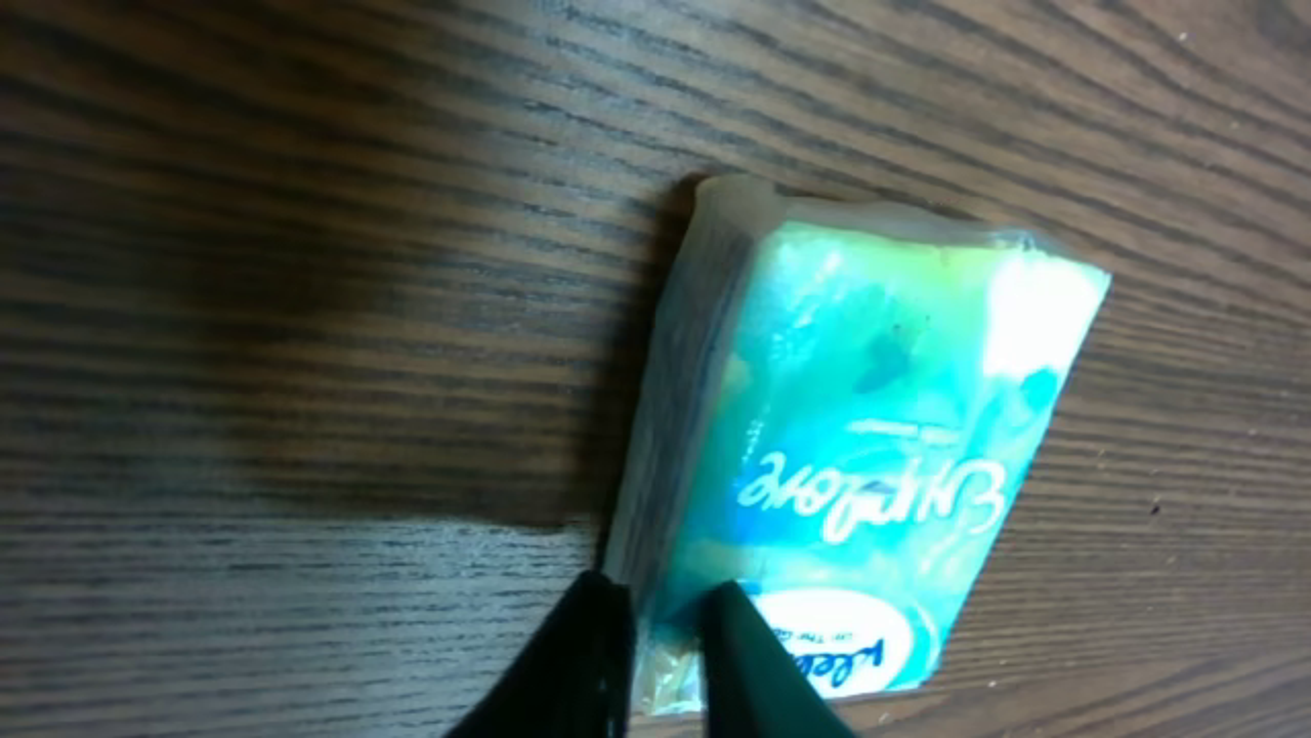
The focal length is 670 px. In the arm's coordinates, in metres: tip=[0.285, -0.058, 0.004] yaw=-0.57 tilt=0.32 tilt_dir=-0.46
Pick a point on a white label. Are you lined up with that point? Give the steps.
White label: at (840, 628)
Spot straight below the gripper: (651, 606)
Gap right in the image ≈ 0.026 m
Gap up in the image ≈ -0.004 m
Image right, in the arm's axes = (cos(yaw), sin(yaw)) = (cos(-0.57), sin(-0.57)) = (0.842, -0.540)
Image up, in the arm's axes = (-sin(yaw), cos(yaw)) = (0.540, 0.842)
Move = gap right × image right + gap up × image up = 0.026 × (0.842, -0.540) + (-0.004) × (0.540, 0.842) = (0.020, -0.017) m
Goal = tip + move = (0.285, -0.058) + (0.020, -0.017) = (0.305, -0.075) m
Distance to move = √(0.020² + (-0.017)²) = 0.026 m
Lined up (within 0.02 m)? 0.026 ≥ 0.02, so no
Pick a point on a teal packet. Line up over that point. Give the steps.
Teal packet: at (871, 326)
Spot straight below the gripper: (651, 606)
Gap right in the image ≈ 0.026 m
Gap up in the image ≈ 0.041 m
Image right, in the arm's axes = (cos(yaw), sin(yaw)) = (cos(-0.57), sin(-0.57)) = (0.842, -0.540)
Image up, in the arm's axes = (-sin(yaw), cos(yaw)) = (0.540, 0.842)
Move = gap right × image right + gap up × image up = 0.026 × (0.842, -0.540) + 0.041 × (0.540, 0.842) = (0.044, 0.020) m
Goal = tip + move = (0.285, -0.058) + (0.044, 0.020) = (0.329, -0.038) m
Distance to move = √(0.044² + 0.020²) = 0.048 m
Lined up before moving (within 0.02 m)? 0.048 ≥ 0.02, so no
